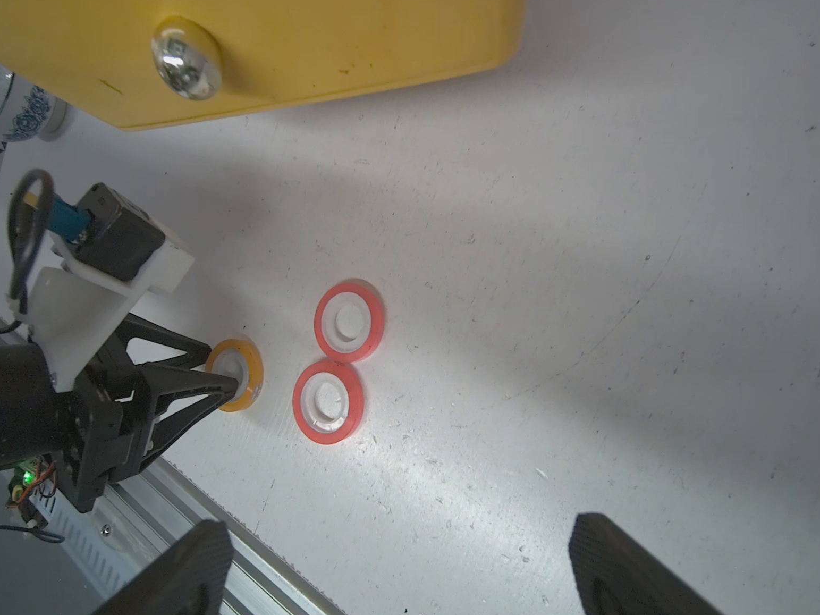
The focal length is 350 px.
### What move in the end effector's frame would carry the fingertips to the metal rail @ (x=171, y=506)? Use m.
left: 0.17 m, down: 0.17 m, forward: 0.14 m

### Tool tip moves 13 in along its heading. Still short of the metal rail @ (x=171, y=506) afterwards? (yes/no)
no

